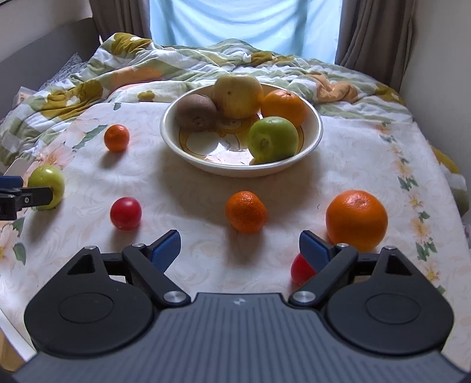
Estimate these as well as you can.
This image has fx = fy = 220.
1. To get the bowl at (316, 130) onto the mandarin, is the required image direction down or up?
down
2. Which way should someone move the large orange at (356, 219) so it appears centred left-to-right in the photo, with the camera unchanged?
left
3. The bowl at (316, 130) is the goal: which vertical direction on screen gets the large orange at (356, 219) there?
up
